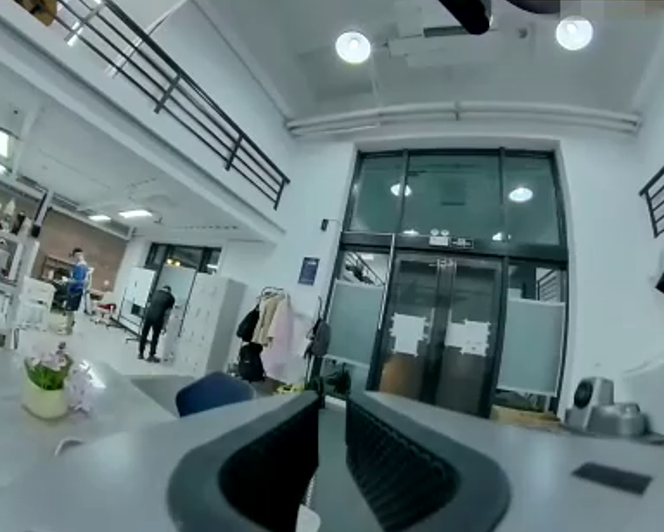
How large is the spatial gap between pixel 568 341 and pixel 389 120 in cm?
436.7

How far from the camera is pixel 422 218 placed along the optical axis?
4.139 meters

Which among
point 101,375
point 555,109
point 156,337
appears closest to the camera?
point 101,375

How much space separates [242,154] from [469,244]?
12.455 ft

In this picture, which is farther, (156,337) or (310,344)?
(156,337)

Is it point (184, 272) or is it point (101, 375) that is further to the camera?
point (184, 272)

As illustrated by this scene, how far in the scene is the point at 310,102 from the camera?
496.1 centimetres

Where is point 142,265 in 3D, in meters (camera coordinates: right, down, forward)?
(-4.741, -0.042, 5.741)

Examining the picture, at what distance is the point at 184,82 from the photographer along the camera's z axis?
8.945 ft

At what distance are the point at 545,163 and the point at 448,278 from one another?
8.987 feet

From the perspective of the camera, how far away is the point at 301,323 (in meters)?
3.825

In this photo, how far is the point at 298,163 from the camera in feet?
16.637

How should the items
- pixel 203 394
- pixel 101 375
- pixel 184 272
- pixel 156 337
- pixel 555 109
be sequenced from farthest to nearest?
pixel 184 272 → pixel 156 337 → pixel 555 109 → pixel 203 394 → pixel 101 375

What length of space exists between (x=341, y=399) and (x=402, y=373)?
3.292 feet

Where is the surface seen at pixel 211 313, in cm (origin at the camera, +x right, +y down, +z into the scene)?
(-202.3, 79.7, 414.2)

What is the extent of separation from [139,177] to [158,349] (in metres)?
3.165

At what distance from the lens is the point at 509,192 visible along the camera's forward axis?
371.7cm

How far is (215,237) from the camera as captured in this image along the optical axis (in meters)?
5.214

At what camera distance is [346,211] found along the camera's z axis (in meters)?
4.588

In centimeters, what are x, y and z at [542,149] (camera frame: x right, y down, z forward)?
(356.7, -200.8, 356.4)

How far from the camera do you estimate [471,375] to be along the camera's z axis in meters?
3.190

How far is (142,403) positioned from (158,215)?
4.527 metres

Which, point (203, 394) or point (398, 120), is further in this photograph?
point (398, 120)
